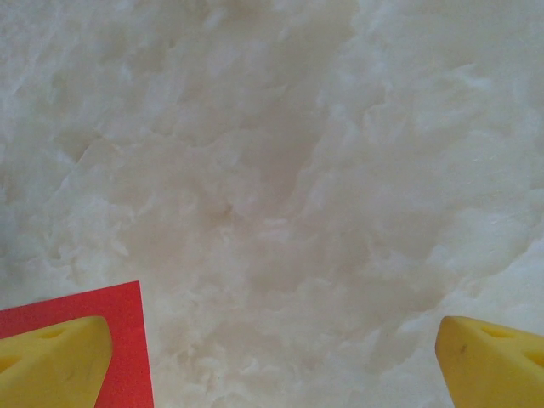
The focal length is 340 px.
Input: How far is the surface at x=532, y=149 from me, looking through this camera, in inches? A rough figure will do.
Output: 6 inches.
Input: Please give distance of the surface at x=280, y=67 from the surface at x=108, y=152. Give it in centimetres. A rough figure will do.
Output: 14 centimetres.
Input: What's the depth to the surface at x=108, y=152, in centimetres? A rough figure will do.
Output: 25 centimetres.
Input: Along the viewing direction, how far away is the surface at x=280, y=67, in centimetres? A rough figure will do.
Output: 20 centimetres.
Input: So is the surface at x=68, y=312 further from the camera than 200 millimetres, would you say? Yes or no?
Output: Yes.
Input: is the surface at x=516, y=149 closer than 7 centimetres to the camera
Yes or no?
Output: No.
